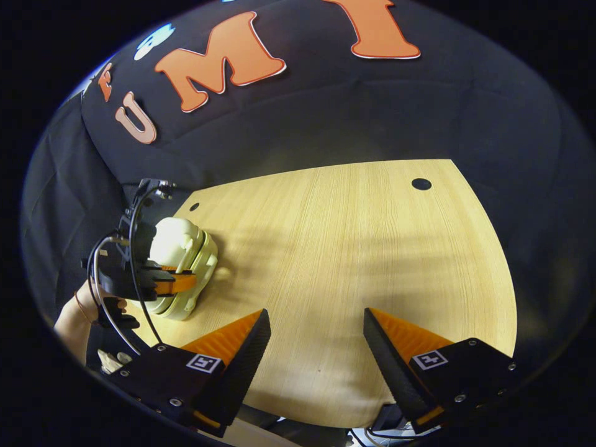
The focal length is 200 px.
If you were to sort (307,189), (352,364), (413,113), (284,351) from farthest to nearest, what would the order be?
1. (307,189)
2. (413,113)
3. (284,351)
4. (352,364)

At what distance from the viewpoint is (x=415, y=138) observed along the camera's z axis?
1.460ft

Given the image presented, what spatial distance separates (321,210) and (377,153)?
0.265 metres

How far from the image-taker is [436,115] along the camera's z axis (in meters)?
0.354

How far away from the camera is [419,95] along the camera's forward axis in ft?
1.073

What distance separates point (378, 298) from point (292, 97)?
21.54 inches

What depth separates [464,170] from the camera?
46.2 cm

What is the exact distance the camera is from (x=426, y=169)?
0.490 m

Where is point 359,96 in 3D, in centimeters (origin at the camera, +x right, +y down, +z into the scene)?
(14.4, -35.6, 38.4)

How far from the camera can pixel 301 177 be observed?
66.6 cm

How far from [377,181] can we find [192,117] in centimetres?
62.3

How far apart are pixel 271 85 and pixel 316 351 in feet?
2.147

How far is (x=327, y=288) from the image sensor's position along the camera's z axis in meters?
0.350

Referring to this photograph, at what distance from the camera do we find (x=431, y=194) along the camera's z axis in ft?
1.378

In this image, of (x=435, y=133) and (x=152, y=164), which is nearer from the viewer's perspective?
(x=435, y=133)

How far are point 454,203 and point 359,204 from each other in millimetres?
244

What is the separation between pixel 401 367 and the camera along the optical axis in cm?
6.2

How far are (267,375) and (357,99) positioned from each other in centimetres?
69.5

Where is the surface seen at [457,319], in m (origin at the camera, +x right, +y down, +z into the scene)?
(0.257, 0.176, 0.212)

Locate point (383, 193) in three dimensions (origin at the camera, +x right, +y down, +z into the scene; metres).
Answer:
(0.218, -0.089, 0.480)

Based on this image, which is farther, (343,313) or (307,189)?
(307,189)

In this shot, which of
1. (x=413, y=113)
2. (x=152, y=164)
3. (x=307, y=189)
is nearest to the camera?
(x=413, y=113)
